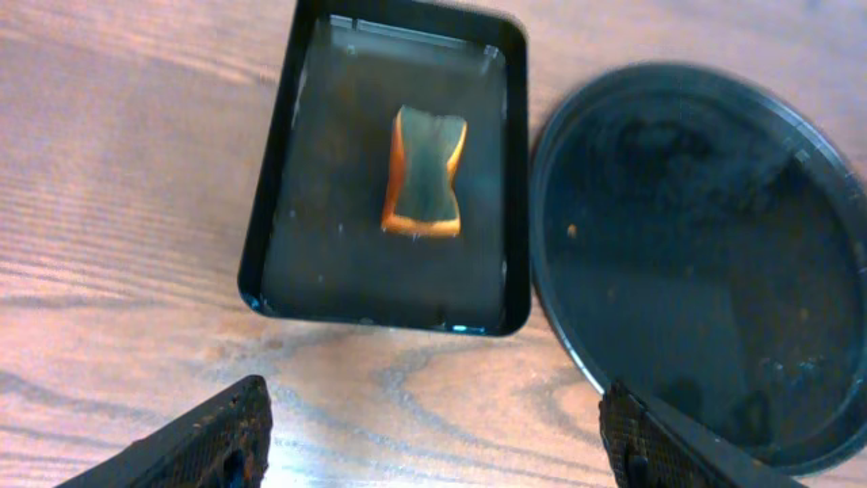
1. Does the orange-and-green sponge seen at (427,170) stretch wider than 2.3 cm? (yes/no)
Yes.
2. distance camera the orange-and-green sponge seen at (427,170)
31.5 cm.
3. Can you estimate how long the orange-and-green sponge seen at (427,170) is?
9.2 cm.
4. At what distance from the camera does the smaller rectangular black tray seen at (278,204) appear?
31.5 cm.
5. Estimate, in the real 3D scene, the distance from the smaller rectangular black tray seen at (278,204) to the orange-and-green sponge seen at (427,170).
11.0 cm.
